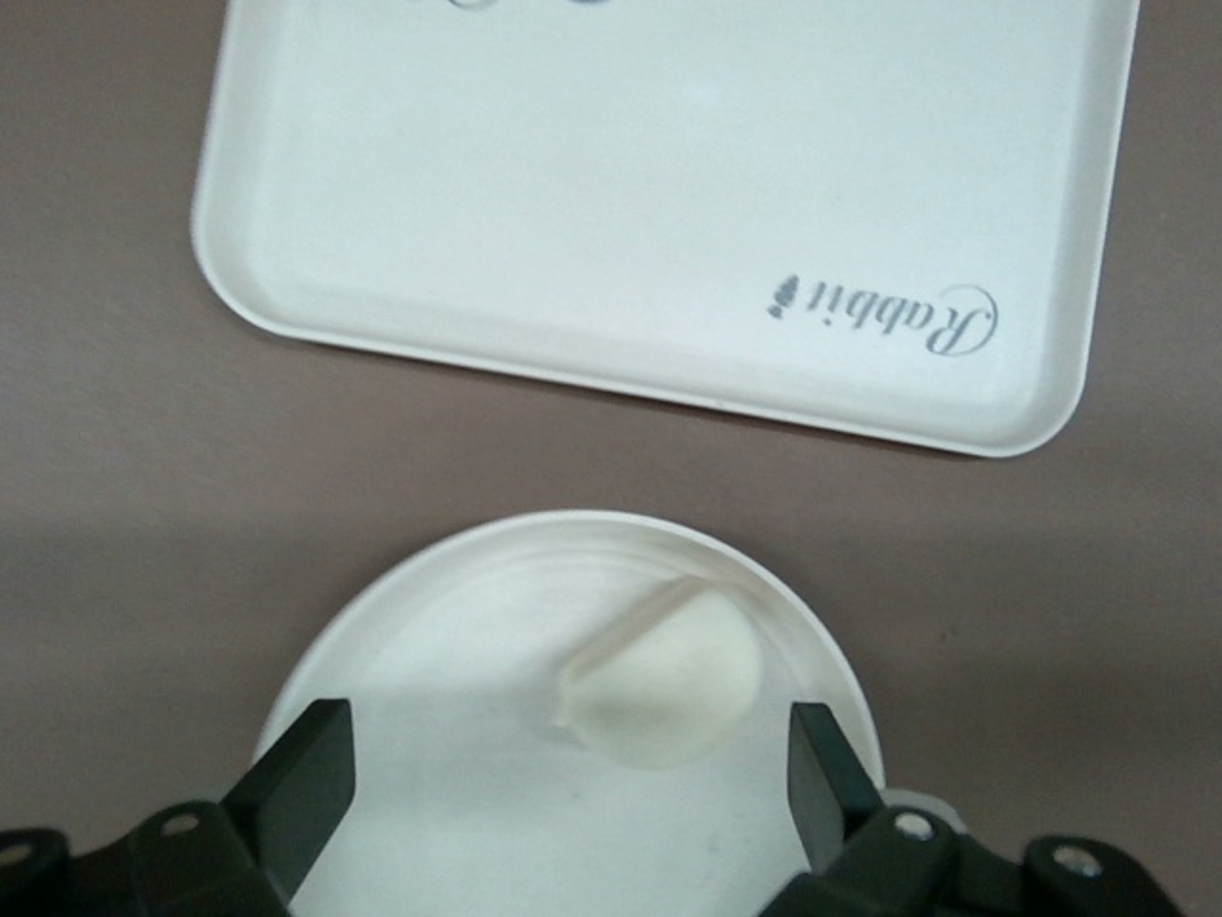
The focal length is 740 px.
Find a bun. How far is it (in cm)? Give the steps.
Location: (657, 673)
Edges: (585, 744), (750, 623)
Size in pixels = sqrt((750 - 585)^2 + (744 - 623)^2) = 205 px
Physical size: about 6.7 cm
Distance from the camera = focal length * physical size / size in pixels = 740 * 6.7 / 205 = 24.2 cm
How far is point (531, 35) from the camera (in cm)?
24.8
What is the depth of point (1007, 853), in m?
0.27
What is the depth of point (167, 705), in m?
0.23
